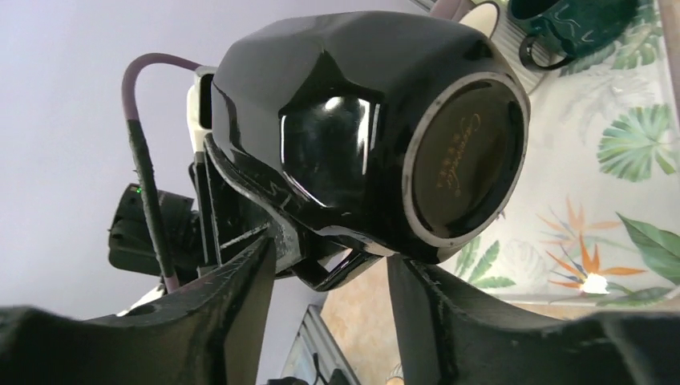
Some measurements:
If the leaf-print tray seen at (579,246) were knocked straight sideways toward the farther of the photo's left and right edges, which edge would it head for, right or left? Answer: Left.
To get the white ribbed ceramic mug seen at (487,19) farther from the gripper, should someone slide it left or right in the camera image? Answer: Right.
